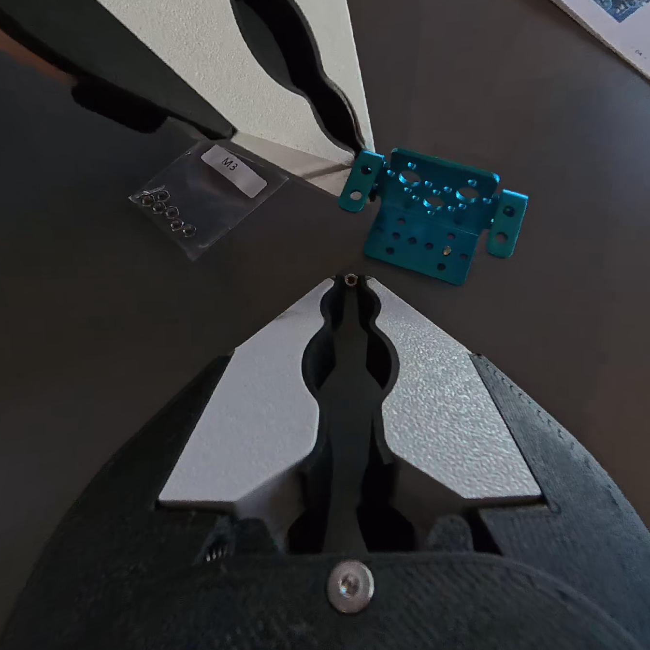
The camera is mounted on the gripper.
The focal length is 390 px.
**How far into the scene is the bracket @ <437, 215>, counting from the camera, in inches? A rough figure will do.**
About 6 in.

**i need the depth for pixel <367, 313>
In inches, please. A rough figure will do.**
About 5 in.

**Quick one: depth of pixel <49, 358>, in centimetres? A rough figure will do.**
About 15 cm.

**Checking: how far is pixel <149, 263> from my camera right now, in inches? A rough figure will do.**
About 6 in.

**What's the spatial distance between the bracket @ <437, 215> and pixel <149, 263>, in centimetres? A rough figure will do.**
About 11 cm.

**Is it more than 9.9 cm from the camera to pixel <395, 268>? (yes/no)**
Yes.

